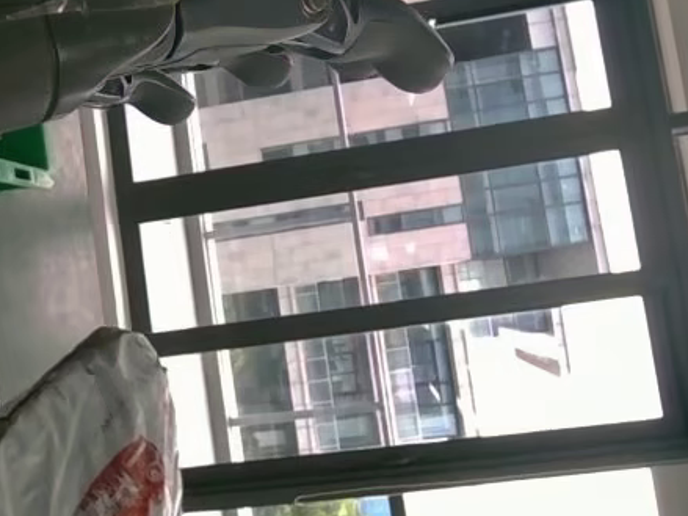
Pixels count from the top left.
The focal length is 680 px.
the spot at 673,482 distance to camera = 2.62 m
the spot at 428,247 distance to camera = 3.00 m
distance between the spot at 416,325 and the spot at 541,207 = 0.72 m
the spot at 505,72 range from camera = 3.01 m
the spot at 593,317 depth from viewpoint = 2.84 m
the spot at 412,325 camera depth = 2.96 m
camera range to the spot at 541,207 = 2.94 m
